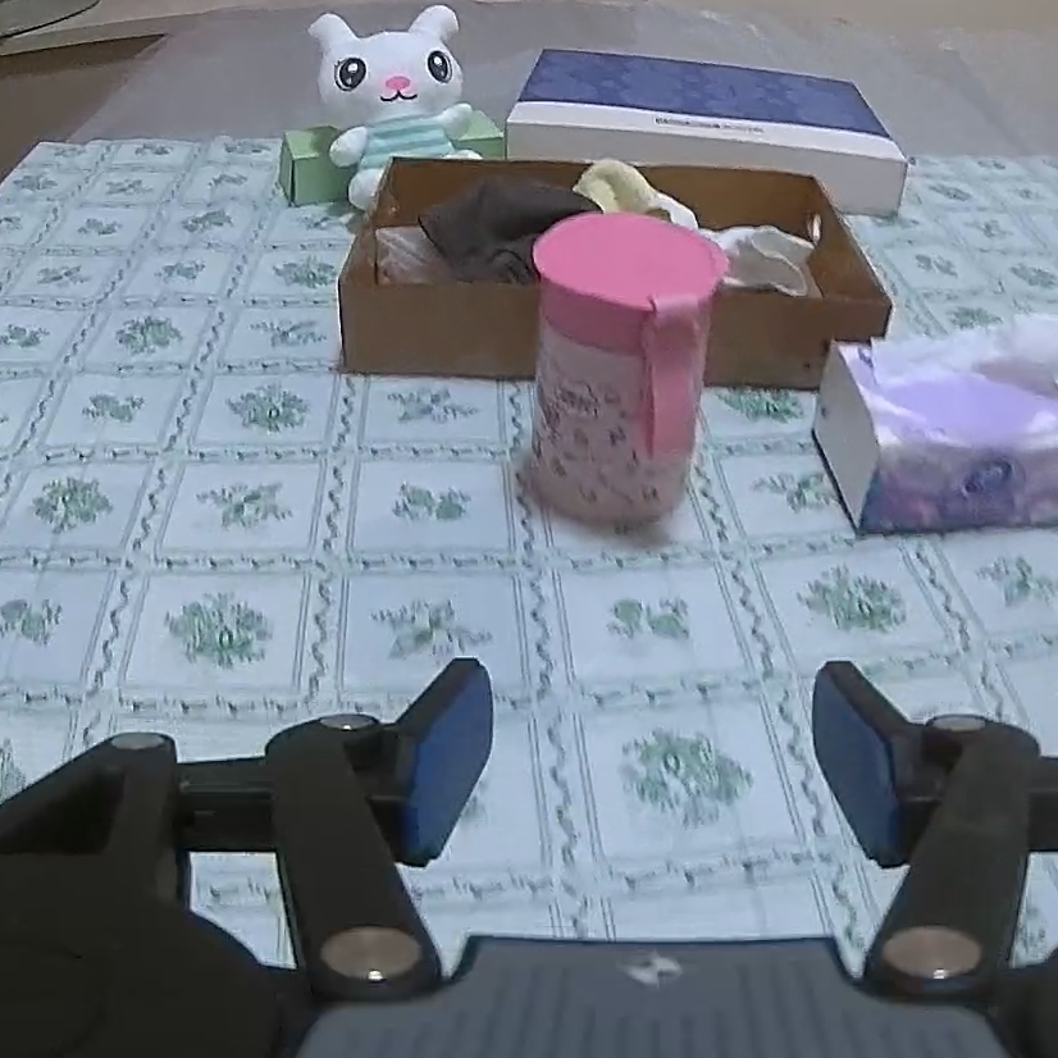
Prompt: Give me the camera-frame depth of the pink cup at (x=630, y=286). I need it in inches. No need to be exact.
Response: The range from the camera to the pink cup at (x=630, y=286) is 17in.

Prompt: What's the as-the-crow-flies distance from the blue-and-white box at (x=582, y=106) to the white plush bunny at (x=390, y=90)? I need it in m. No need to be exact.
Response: Going straight from the blue-and-white box at (x=582, y=106) to the white plush bunny at (x=390, y=90) covers 0.19m.

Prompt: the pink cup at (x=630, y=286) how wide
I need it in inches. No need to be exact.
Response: The span of the pink cup at (x=630, y=286) from edge to edge is 3in.

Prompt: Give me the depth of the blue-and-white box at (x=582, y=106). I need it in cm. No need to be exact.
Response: From the lens, the blue-and-white box at (x=582, y=106) is about 84cm away.

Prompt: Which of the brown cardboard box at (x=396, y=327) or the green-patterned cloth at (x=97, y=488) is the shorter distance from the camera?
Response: Of the two, the brown cardboard box at (x=396, y=327) and the green-patterned cloth at (x=97, y=488), the one nearest the camera is the green-patterned cloth.

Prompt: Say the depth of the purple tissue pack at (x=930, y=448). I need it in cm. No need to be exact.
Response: The estimated depth of the purple tissue pack at (x=930, y=448) from the camera is 48cm.

